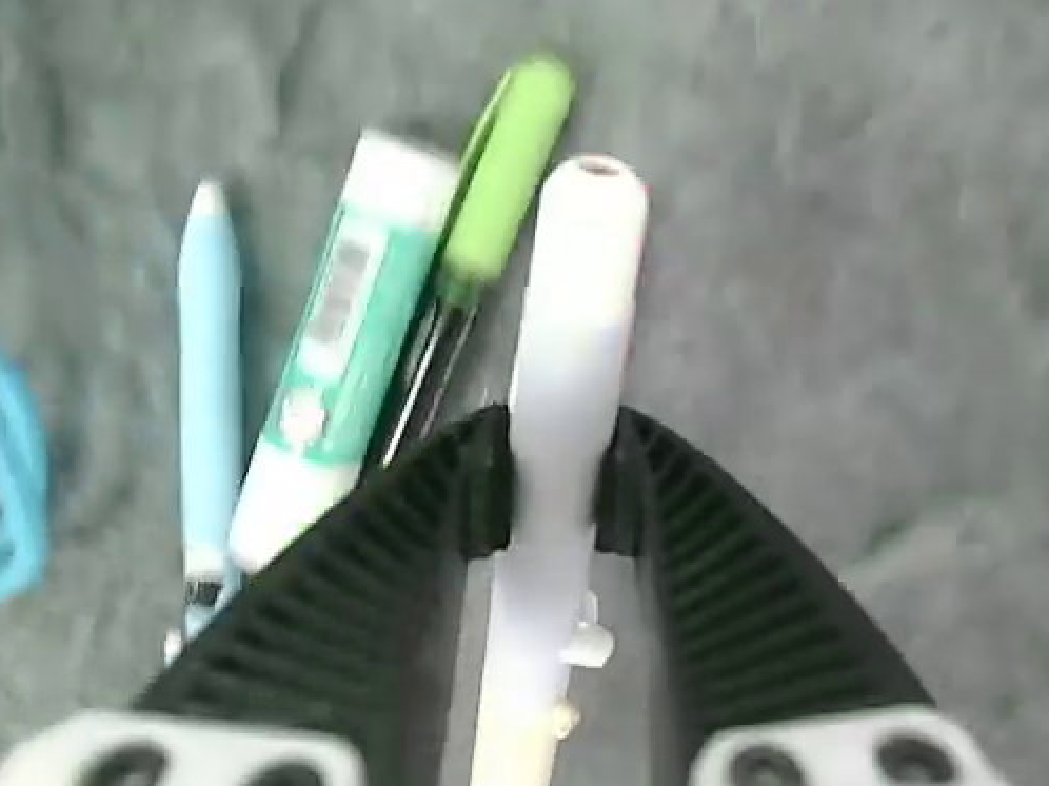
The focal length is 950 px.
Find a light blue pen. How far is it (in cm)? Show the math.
Location: (207, 266)
Edges: (179, 421), (240, 423)
Apparent size = sqrt((240 - 179)^2 + (423 - 421)^2) = 61 px
Actual size ≈ 1.1 cm
Depth = focal length * actual size / apparent size = 950 * 1.1 / 61 = 17.1 cm
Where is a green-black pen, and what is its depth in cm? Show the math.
Location: (515, 133)
Edges: (381, 457), (547, 58)
Apparent size = sqrt((547 - 381)^2 + (457 - 58)^2) = 432 px
Actual size ≈ 8.2 cm
Depth = focal length * actual size / apparent size = 950 * 8.2 / 432 = 18.0 cm
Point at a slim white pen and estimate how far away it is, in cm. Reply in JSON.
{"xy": [595, 201], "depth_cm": 11.3}
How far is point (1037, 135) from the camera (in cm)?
19.5
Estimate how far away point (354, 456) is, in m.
0.179
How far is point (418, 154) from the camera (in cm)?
17.1
